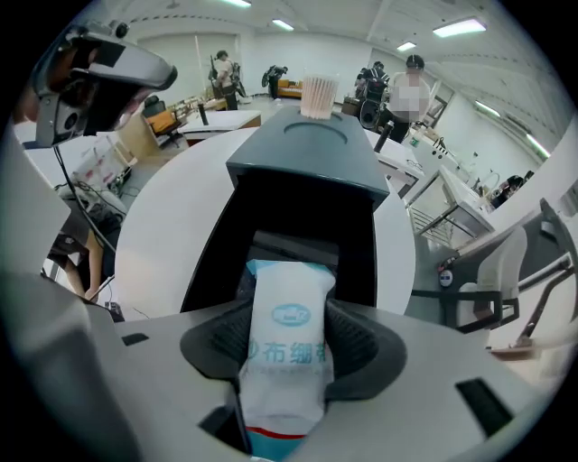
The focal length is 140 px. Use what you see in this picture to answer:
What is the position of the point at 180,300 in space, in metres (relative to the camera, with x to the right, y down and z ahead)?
(-0.132, 0.080, 0.125)

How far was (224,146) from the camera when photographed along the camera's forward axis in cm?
26.6

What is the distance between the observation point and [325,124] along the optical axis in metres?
0.17

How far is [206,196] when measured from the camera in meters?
0.20

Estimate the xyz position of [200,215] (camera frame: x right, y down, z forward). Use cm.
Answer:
(-13.7, -2.6, 18.0)

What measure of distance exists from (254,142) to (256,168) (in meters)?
0.05

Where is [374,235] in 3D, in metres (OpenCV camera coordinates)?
(0.068, 0.002, 0.105)

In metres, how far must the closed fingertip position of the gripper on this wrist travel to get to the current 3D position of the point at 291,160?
0.12

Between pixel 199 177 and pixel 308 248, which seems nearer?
pixel 308 248

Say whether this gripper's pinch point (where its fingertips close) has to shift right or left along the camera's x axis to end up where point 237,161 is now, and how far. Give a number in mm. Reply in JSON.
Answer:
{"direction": "left", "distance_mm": 42}

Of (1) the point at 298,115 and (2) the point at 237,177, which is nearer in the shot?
(2) the point at 237,177

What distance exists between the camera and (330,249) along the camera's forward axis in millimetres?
176

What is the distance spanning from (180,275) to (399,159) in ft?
3.62

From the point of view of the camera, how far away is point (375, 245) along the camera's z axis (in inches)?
3.95

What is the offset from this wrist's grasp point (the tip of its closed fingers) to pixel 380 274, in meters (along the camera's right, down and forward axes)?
(0.111, -0.003, 0.038)

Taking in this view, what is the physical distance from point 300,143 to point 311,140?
0.02 meters

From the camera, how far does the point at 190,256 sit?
151mm

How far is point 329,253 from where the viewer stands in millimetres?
174

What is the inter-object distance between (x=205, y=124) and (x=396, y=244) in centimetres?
129.9

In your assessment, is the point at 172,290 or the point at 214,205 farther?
the point at 214,205

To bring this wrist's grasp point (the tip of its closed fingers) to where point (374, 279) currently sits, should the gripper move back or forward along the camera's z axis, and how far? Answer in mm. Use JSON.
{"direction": "back", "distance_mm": 19}

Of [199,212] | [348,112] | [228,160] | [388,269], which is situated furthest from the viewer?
[348,112]

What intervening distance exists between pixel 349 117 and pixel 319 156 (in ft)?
0.62

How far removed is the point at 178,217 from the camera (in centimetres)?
17.5

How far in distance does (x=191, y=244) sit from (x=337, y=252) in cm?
19.3

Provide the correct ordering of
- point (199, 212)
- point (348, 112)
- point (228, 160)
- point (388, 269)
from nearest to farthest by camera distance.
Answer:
point (228, 160) → point (388, 269) → point (199, 212) → point (348, 112)

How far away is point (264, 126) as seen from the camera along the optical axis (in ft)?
0.50
